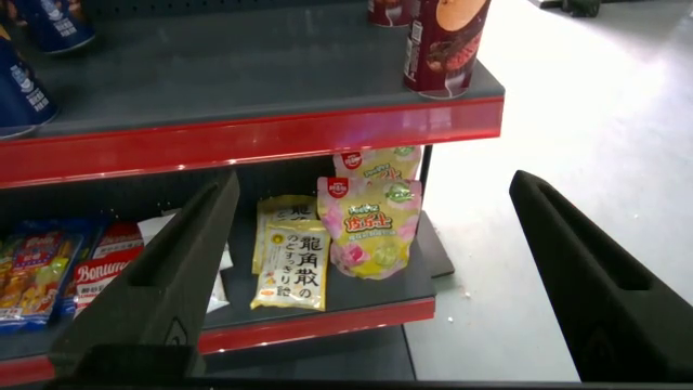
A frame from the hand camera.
**Question:** In this picture, how far from the camera is the point at x=380, y=180? (Unit: centimeters) No need to be exact.
**Answer:** around 59 cm

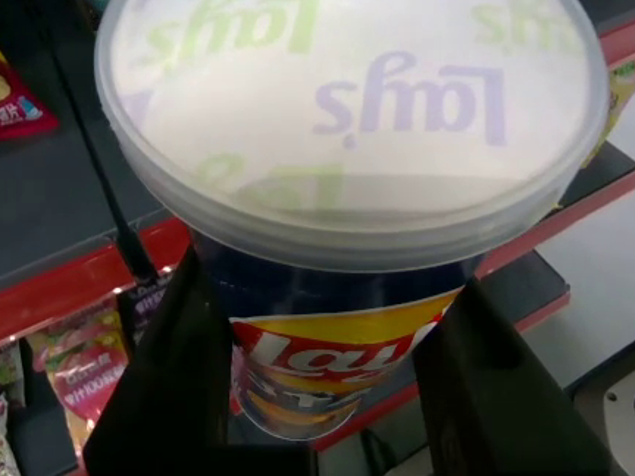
**Question:** In this picture, how far from the camera is the point at x=84, y=174? (Unit: centimeters) No need to be exact.
**Answer:** around 38 cm

